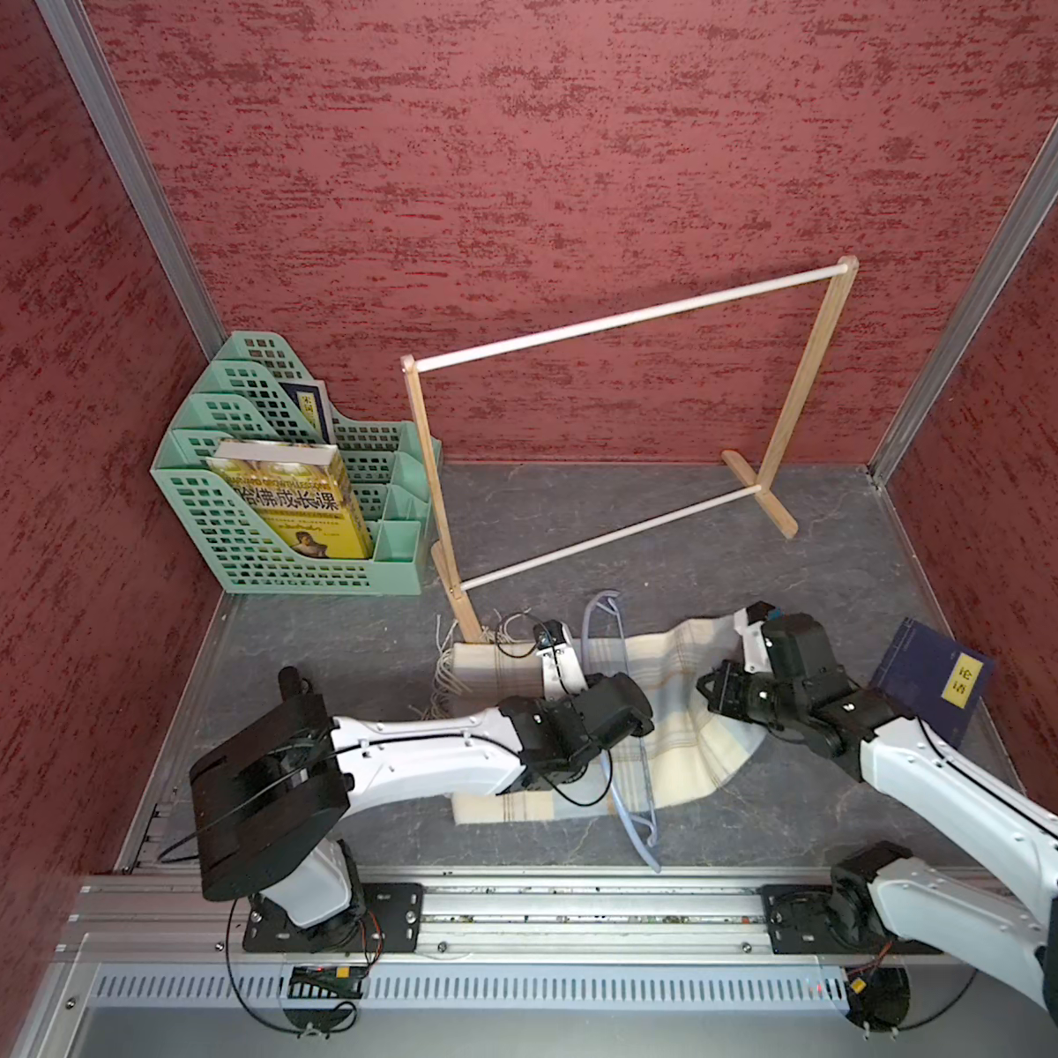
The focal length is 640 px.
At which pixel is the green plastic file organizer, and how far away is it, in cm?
(280, 494), 90.1 cm
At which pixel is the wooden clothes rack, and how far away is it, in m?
(762, 480), 1.162 m
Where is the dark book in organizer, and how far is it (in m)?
(312, 395), 1.103 m
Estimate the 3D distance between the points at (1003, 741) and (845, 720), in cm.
54.0
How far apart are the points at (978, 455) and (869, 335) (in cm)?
25.4
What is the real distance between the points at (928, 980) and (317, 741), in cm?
74.1
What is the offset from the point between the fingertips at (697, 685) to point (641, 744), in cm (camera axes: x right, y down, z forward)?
-7.4, 8.4, 1.3
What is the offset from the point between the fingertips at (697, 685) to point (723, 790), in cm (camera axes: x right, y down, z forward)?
2.7, 13.0, -2.9
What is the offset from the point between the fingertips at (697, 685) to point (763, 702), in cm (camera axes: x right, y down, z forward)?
4.4, -1.5, -13.5
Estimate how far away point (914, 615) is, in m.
1.031
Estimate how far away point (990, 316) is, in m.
0.981
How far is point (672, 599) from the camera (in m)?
1.049
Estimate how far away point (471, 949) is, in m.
0.741
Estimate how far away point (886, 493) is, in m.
1.269
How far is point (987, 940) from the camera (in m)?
0.516
